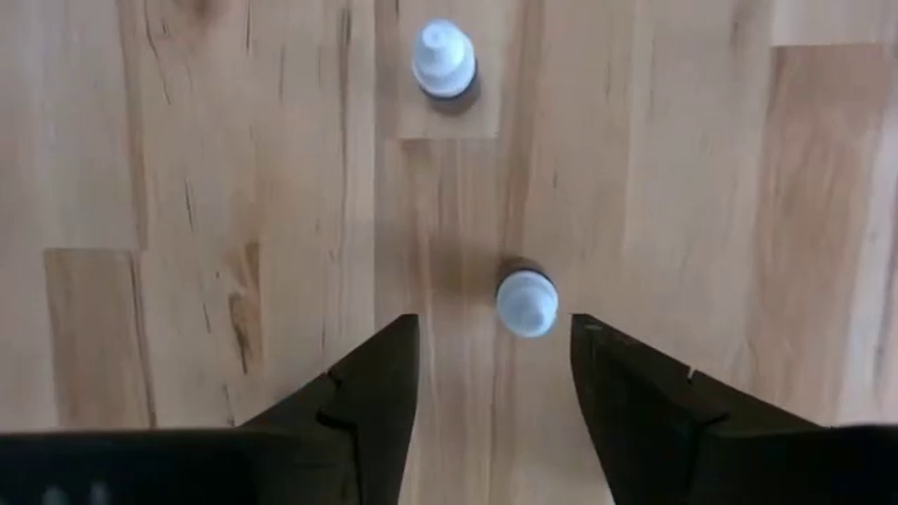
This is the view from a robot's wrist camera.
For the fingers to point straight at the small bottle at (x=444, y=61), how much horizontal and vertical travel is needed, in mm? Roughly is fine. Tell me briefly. Roughly 14 mm left and 61 mm up.
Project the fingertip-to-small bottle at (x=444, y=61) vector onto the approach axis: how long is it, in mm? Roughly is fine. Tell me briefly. Around 29 mm forward.
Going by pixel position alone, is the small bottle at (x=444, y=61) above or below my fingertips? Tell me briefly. The small bottle at (x=444, y=61) appears above the fingertips in the picture.
